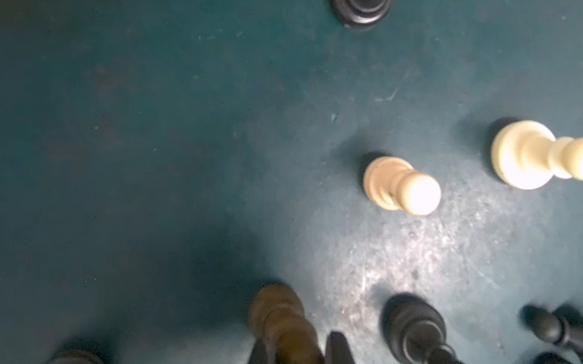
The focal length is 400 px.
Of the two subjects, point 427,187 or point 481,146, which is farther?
point 481,146

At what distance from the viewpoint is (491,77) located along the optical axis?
131 millimetres

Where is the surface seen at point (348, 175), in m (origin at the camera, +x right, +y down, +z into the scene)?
(0.018, -0.002, 0.129)

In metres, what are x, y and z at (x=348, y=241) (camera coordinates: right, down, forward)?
(0.018, 0.017, 0.131)

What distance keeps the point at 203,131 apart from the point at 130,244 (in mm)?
38

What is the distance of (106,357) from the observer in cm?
12.6

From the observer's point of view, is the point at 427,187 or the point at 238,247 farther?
the point at 238,247

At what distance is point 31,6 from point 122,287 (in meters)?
0.081

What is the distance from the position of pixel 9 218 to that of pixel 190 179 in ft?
0.170

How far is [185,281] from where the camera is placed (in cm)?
12.6

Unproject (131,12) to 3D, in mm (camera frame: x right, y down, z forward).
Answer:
(-48, -47, 116)

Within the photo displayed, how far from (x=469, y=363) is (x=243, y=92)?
0.112m

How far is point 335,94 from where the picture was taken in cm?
12.6

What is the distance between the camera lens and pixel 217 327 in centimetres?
12.8

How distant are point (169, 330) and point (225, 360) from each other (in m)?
0.019

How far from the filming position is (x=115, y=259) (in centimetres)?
12.3

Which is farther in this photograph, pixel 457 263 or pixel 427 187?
pixel 457 263

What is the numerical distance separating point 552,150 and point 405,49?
0.052m

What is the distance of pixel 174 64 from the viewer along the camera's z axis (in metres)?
0.119

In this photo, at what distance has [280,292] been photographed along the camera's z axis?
0.126 metres

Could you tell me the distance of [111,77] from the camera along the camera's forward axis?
0.386 ft
